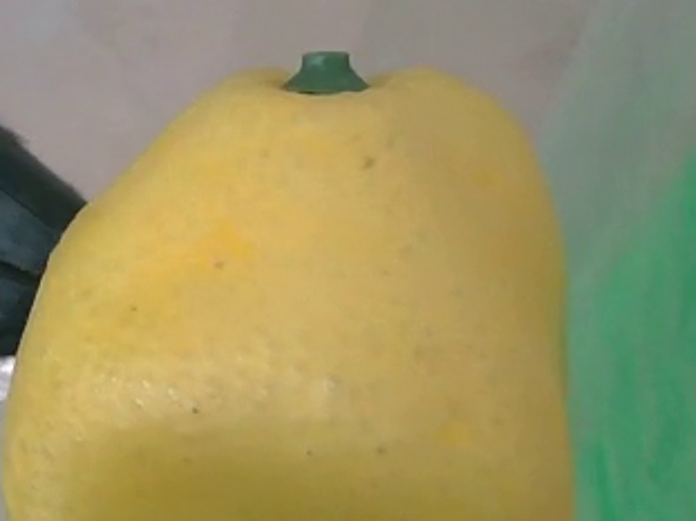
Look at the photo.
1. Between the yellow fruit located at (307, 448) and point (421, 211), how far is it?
Close to 0.022 m.
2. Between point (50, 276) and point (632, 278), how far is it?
Close to 0.359 m.
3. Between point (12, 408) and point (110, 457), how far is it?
Close to 0.013 m.
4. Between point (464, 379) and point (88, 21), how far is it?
Close to 0.466 m.
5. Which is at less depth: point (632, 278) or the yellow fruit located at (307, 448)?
That would be the yellow fruit located at (307, 448).
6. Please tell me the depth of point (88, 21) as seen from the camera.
Roughly 0.486 m.
